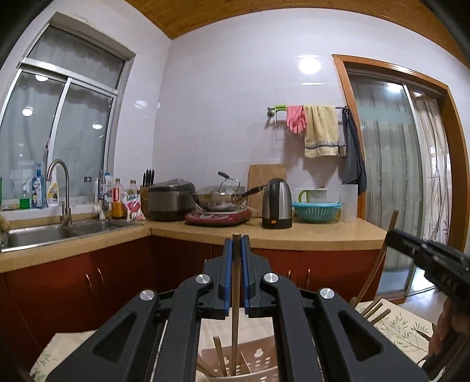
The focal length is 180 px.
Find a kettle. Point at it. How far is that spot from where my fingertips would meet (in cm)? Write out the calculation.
Where the fingertips would meet: pixel (235, 244), depth ≈ 13.1 cm
Kettle: pixel (276, 214), depth ≈ 79.5 cm
Ahead = object depth - fingertip depth = 79.5 - 13.1 = 66.4 cm
Right of the fingertips ≈ 18.1 cm
Down from the fingertips ≈ 3.9 cm
Distance = √(ahead² + right² + down²) = √(66.4² + 18.1² + 3.9²) = 68.9 cm
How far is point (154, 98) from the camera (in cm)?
150.1
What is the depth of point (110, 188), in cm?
103.1
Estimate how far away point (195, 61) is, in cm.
140.2
